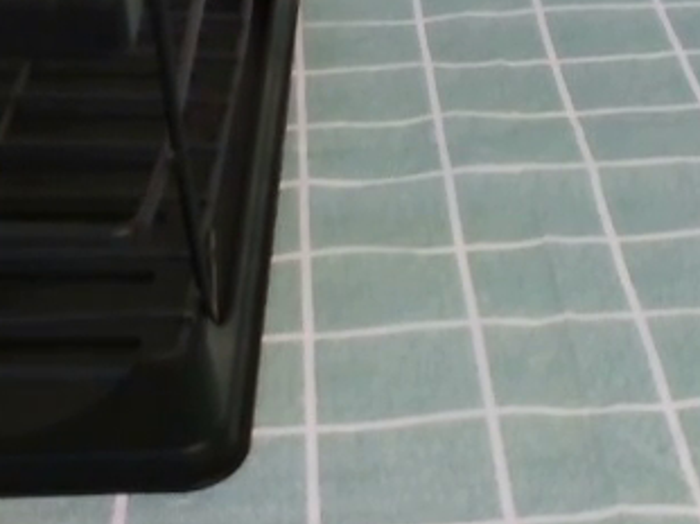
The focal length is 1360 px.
Question: Let me know the depth of the teal tiled table located at (644, 382).
Options: 390 mm | 238 mm
Answer: 390 mm

Question: What's the range from the camera to the spot at (513, 299)?
Options: 419 mm | 232 mm
Answer: 419 mm

Question: Assess if the spot at (25, 385) is at a larger distance from the camera than the spot at (665, 281).
Options: Yes | No
Answer: No

Question: Find the depth of the spot at (547, 425).
Options: 378 mm | 179 mm | 1675 mm | 795 mm
Answer: 378 mm

Question: Depth to the spot at (585, 226), please.
Options: 908 mm | 448 mm
Answer: 448 mm

Question: The spot at (509, 186) — depth?
Options: 77 mm | 466 mm | 256 mm | 140 mm
Answer: 466 mm

Question: Using depth, how far is the spot at (513, 299) from the teal tiled table located at (644, 382)?
Options: 51 mm | 33 mm | 120 mm | 78 mm
Answer: 51 mm

